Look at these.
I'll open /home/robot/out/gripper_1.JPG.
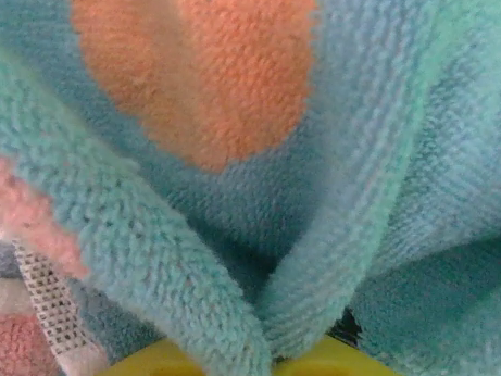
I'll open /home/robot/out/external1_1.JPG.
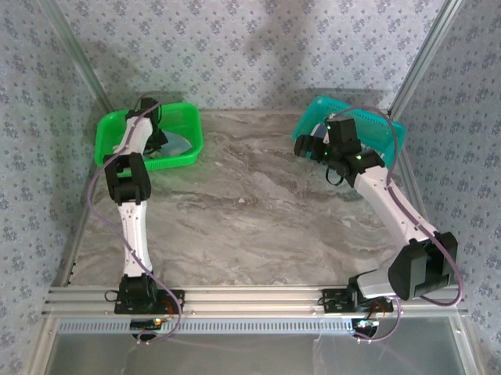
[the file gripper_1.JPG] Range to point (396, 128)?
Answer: Looks like 6.9 centimeters.
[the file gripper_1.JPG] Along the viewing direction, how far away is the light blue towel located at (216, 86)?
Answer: The light blue towel located at (216, 86) sits about 7.9 centimeters away.
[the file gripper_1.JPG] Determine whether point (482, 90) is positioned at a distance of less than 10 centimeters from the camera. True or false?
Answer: True
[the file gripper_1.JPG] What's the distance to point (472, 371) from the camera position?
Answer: 7.7 centimeters.
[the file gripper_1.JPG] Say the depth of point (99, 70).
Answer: Depth: 8.3 centimeters.
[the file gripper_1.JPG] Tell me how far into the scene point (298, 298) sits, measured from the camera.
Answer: Estimated at 7.3 centimeters.
